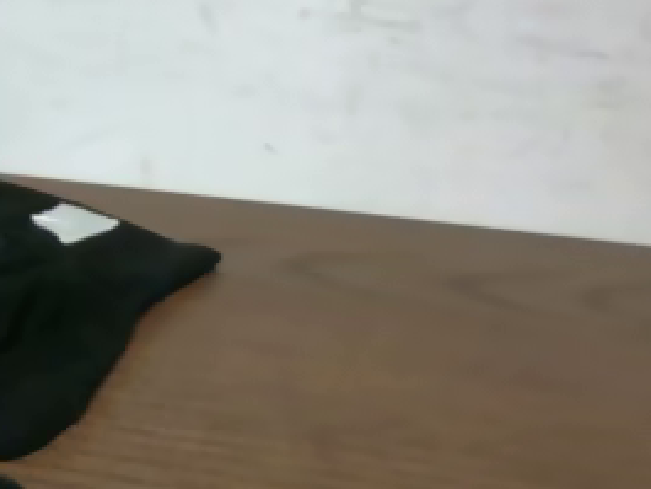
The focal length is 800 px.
(1) Please report the distance between the lens and pixel column 246, row 124.
Solution: 59.3 cm
(2) Kindly provide the distance between pixel column 595, row 57 and pixel column 45, row 8.
Solution: 38.4 cm
(3) Which of pixel column 595, row 57 or pixel column 313, row 409 is the shorter distance from the camera?
Solution: pixel column 313, row 409
(4) distance pixel column 57, row 33 and pixel column 246, row 124
Solution: 14.6 cm
(5) How far off is pixel column 57, row 33 from whoever took this picture?
Solution: 55.4 cm
